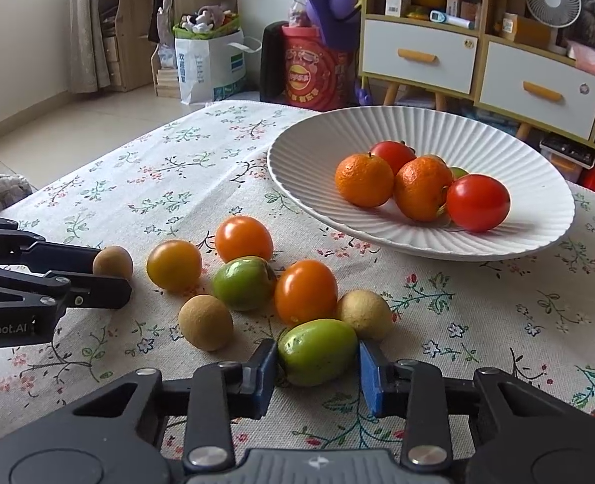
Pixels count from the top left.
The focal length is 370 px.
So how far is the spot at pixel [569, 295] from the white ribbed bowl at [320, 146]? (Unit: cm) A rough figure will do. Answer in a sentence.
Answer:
The segment joining the spot at pixel [569, 295] and the white ribbed bowl at [320, 146] has a length of 20cm.
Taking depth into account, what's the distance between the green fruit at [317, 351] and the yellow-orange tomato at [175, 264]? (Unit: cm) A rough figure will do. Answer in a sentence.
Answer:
Between the green fruit at [317, 351] and the yellow-orange tomato at [175, 264], the distance is 9cm.
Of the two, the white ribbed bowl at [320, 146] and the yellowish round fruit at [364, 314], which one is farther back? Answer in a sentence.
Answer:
Between the yellowish round fruit at [364, 314] and the white ribbed bowl at [320, 146], the one that lies farther from the camera is the white ribbed bowl.
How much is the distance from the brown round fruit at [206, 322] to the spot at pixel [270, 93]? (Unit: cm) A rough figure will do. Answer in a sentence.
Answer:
The spot at pixel [270, 93] lies at a distance from the brown round fruit at [206, 322] of about 136cm.
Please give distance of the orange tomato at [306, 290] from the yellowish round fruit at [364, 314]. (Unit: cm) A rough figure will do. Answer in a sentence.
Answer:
The distance separating the orange tomato at [306, 290] and the yellowish round fruit at [364, 314] is roughly 3cm.
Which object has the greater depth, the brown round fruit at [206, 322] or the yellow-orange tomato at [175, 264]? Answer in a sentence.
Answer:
Of the brown round fruit at [206, 322] and the yellow-orange tomato at [175, 264], the one with the larger depth is the yellow-orange tomato.
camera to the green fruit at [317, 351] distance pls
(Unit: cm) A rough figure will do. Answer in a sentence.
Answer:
The estimated depth of the green fruit at [317, 351] from the camera is 14cm.
